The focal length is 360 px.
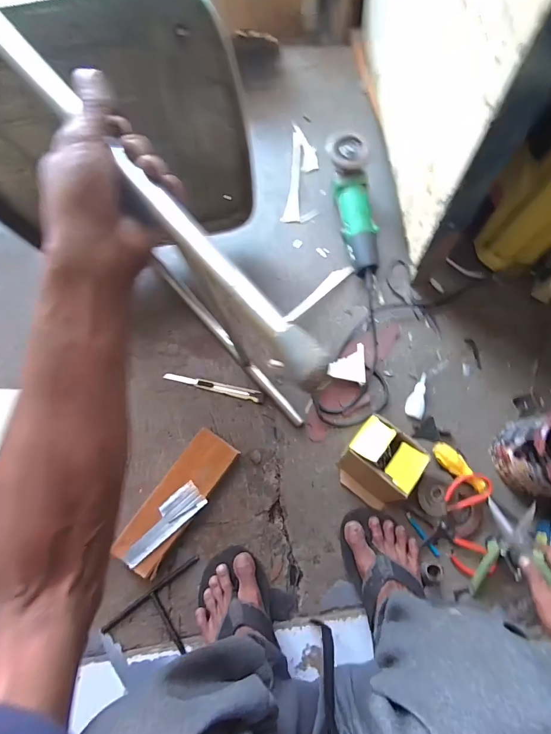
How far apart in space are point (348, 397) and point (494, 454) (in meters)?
0.274

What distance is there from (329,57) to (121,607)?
1216 millimetres

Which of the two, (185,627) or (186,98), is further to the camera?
(185,627)

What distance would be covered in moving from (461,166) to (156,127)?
0.394 meters

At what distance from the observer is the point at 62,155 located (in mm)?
262

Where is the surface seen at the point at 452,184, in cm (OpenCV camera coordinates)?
(24.1, -24.2, 47.4)

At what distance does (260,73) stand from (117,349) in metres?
0.809

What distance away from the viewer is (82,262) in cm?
25.6

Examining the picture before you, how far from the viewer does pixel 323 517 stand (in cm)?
59.6

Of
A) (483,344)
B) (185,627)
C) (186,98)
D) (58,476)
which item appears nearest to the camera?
(58,476)

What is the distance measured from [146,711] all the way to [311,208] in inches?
30.67

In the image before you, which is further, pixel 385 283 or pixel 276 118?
pixel 276 118

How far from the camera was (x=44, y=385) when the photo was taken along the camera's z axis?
0.253m

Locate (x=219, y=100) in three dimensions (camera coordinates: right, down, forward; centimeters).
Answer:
(-7.1, -36.0, 51.7)

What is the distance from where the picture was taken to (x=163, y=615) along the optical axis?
571mm

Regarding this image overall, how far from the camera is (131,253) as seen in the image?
28.5 cm

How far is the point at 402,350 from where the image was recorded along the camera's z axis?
66.5cm

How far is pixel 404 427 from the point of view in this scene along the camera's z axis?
0.622m

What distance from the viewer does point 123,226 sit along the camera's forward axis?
0.278 meters

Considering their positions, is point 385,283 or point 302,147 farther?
point 302,147

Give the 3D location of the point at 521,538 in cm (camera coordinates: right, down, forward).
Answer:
(38.0, 26.7, 50.5)

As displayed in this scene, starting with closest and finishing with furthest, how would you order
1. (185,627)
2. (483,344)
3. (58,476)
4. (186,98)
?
(58,476) < (186,98) < (185,627) < (483,344)

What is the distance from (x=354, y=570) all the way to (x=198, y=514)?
10.67 inches
